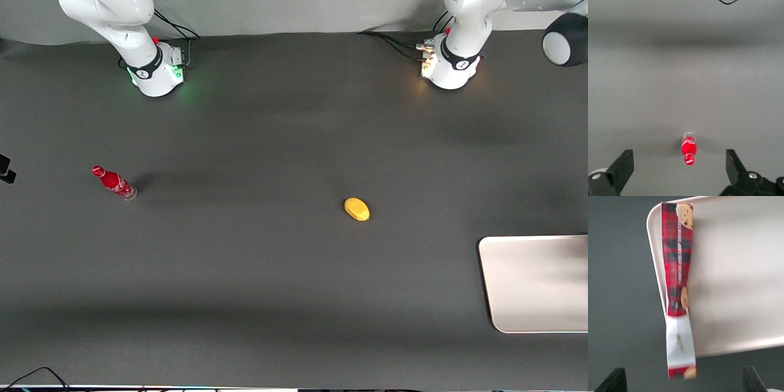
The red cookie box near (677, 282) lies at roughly 0.301 m from the camera.
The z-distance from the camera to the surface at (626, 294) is 0.363 m.
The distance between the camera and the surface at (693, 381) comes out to 0.385 m.
